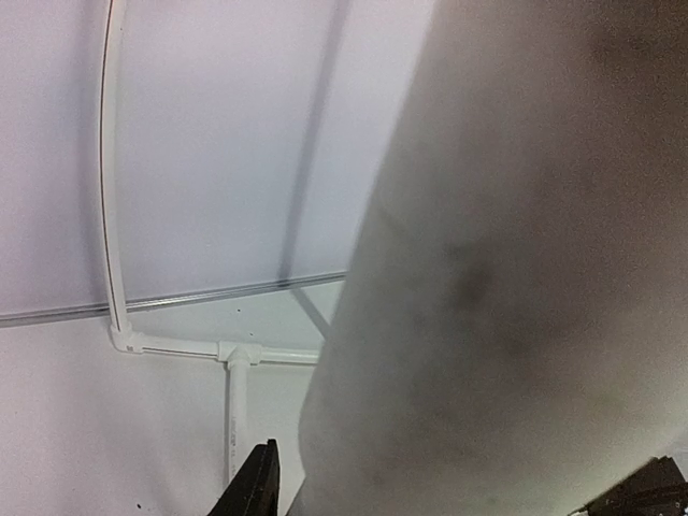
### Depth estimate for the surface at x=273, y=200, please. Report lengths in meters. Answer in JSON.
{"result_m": 0.637}

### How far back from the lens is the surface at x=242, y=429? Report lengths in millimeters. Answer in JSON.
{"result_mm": 430}

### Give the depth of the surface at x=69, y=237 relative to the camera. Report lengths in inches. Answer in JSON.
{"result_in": 18.3}

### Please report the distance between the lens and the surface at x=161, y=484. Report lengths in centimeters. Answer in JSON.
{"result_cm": 33.7}

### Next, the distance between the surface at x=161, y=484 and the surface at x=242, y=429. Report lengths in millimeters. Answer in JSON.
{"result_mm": 131}

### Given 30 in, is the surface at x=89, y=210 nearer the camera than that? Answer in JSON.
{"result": true}

